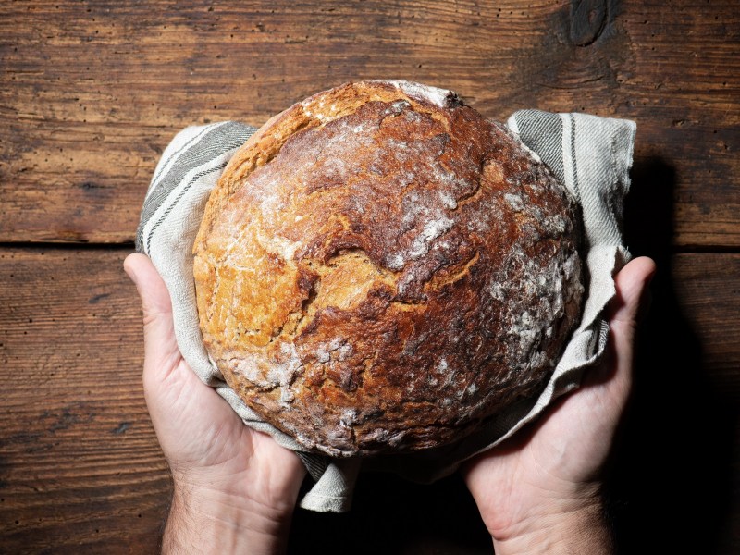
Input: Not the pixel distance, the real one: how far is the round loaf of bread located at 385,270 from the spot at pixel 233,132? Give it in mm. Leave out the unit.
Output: 186
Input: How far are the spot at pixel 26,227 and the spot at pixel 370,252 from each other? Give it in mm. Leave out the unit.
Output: 319
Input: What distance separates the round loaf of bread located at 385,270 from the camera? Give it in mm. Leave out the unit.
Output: 452
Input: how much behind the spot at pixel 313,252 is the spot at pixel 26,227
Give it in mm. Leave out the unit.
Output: 174
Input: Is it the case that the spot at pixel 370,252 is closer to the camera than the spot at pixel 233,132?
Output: Yes.
